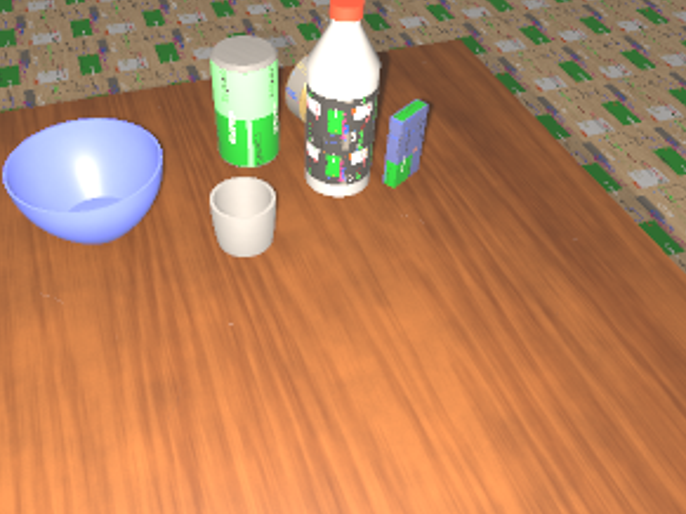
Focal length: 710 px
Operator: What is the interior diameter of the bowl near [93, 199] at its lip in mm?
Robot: about 135 millimetres
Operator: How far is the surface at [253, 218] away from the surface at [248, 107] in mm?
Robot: about 135 millimetres
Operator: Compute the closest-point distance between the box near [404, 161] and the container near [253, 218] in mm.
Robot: about 133 millimetres
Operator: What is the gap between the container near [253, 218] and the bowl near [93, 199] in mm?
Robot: about 47 millimetres
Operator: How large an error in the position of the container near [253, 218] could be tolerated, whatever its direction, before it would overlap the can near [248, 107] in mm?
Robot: about 73 millimetres
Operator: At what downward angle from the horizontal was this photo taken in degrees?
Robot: about 45 deg
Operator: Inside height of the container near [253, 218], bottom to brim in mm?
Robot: about 47 millimetres
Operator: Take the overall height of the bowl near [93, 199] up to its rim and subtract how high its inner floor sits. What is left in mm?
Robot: about 69 millimetres
